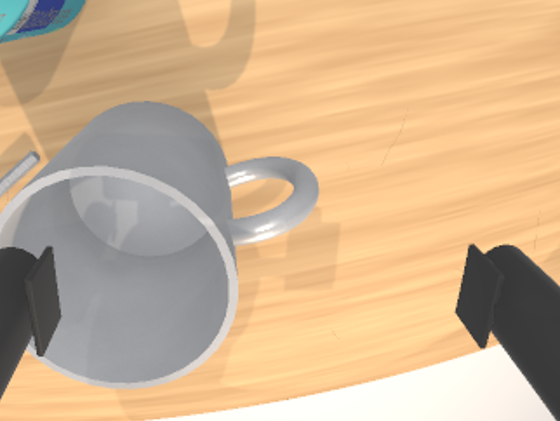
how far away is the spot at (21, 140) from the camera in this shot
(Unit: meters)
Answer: The camera is separated from the spot at (21, 140) by 0.259 metres.
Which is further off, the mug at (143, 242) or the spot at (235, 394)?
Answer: Out of the mug at (143, 242) and the spot at (235, 394), the one further from the camera is the spot at (235, 394).
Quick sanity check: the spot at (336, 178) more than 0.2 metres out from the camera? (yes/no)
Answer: Yes
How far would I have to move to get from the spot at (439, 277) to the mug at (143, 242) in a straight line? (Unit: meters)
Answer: The distance of the spot at (439, 277) from the mug at (143, 242) is about 0.173 metres.
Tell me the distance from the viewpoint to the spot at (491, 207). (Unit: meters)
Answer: In this image, the depth of the spot at (491, 207) is roughly 0.305 metres.
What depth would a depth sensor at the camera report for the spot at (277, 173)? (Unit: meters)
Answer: The spot at (277, 173) appears at a camera distance of 0.239 metres.
